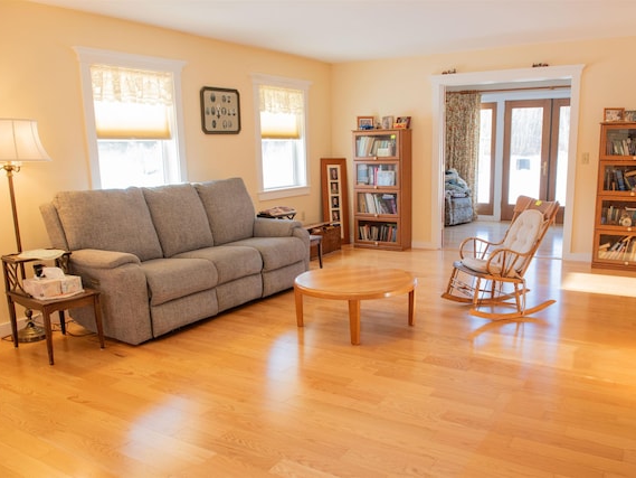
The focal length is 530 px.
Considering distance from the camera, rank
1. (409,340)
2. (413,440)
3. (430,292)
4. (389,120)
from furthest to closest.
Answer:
(389,120)
(430,292)
(409,340)
(413,440)

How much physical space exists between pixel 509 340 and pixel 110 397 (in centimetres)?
264

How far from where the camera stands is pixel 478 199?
32.4 feet

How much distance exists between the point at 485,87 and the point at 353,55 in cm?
339

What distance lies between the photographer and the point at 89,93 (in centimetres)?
446

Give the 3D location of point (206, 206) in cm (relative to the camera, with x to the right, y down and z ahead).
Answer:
(-105, -31, 502)

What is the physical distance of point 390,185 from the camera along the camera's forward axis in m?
7.02

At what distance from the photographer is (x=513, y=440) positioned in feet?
8.19

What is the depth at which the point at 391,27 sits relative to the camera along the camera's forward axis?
5.19m

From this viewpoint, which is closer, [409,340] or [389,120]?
[409,340]

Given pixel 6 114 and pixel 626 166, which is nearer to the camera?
pixel 6 114

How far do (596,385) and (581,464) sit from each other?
0.88 meters

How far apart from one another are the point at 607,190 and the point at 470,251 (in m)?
1.77

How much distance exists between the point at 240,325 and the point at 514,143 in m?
6.92

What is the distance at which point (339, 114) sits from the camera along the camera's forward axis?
7.55 meters

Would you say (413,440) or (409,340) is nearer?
(413,440)

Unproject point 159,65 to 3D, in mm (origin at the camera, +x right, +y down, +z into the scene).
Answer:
(-1488, -1625, 5002)

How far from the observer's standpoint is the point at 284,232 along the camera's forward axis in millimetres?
5278

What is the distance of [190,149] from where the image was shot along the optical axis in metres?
5.42

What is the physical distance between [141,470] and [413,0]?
3.77m

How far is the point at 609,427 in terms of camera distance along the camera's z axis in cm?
259

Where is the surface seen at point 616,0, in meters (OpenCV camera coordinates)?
(2.39, -1.91, 4.23)

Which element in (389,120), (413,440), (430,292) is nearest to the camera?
(413,440)
